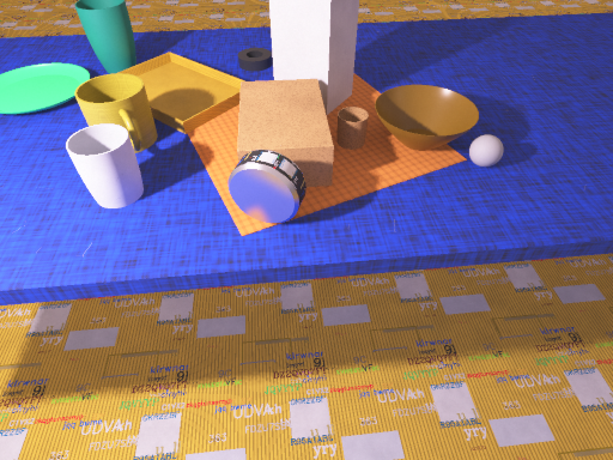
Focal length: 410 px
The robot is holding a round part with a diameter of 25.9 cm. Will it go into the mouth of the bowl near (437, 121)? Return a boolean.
false
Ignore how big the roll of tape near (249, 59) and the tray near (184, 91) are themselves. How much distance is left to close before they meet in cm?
6.3
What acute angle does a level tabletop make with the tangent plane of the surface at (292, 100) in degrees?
0
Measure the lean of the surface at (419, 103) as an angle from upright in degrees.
40
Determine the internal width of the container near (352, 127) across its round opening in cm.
4.1
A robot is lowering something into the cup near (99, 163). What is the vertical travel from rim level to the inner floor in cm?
7.3
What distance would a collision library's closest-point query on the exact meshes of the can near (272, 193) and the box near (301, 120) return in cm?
1.7
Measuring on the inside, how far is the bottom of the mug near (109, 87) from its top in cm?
8.0
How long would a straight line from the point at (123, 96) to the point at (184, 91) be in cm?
12.8
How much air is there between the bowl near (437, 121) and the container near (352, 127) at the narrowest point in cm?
1.2
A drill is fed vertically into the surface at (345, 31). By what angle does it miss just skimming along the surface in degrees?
0
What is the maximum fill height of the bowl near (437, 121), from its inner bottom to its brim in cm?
5.0
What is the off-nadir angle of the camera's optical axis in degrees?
45
